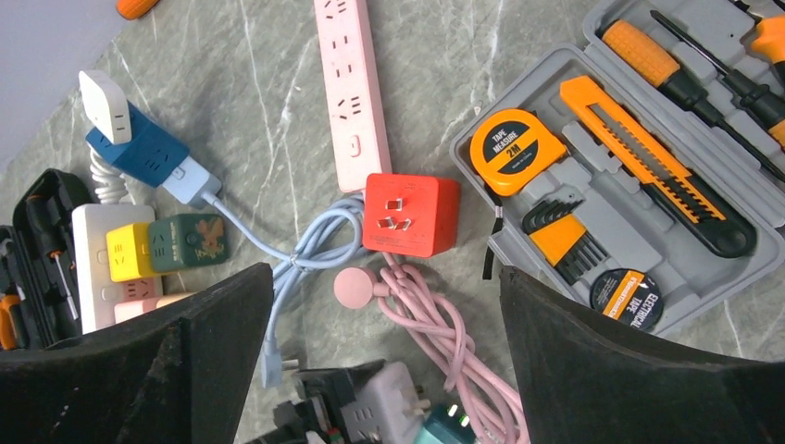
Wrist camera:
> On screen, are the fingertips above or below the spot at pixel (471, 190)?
Below.
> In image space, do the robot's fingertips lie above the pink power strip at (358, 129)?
No.
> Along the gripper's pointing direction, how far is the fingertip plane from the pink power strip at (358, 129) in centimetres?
About 20.5cm.
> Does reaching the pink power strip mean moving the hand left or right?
Left.
